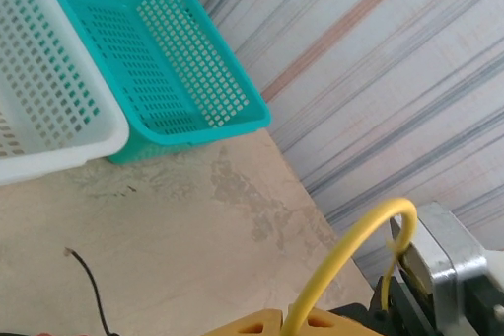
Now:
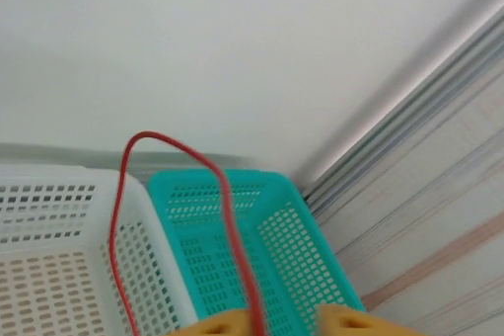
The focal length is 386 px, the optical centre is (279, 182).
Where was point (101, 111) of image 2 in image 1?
out of view
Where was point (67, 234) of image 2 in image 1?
out of view
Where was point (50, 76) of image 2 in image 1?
out of view
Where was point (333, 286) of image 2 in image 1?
[214, 52]
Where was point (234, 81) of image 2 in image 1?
out of view
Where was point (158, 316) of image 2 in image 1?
[23, 22]
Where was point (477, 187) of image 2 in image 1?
out of view
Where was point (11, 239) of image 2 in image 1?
out of view
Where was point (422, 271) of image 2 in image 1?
[301, 64]
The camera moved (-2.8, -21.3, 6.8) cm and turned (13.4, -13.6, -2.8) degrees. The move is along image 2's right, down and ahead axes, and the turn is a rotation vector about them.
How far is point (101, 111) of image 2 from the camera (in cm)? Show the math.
Match in image 1: out of view, so can't triangulate
Depth ≈ 43.8 cm
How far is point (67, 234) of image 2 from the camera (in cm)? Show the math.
Match in image 1: out of view, so can't triangulate
Depth ≈ 44.7 cm
